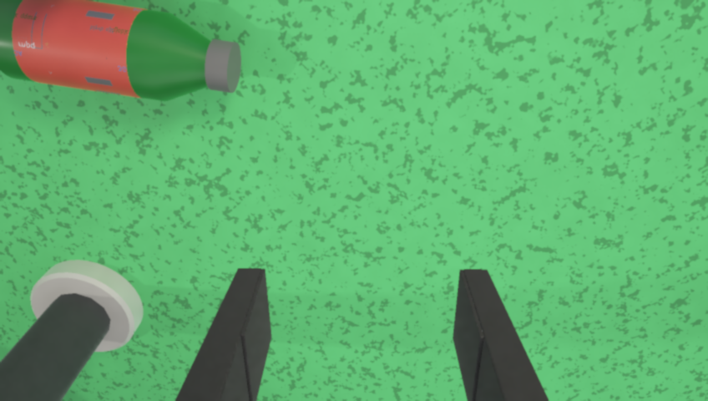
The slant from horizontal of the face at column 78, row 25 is 41 deg.
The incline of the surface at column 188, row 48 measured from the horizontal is 49 deg.
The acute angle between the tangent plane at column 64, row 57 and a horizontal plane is 0 deg.
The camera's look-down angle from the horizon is 60 deg.
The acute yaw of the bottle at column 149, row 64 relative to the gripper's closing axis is 8 deg.
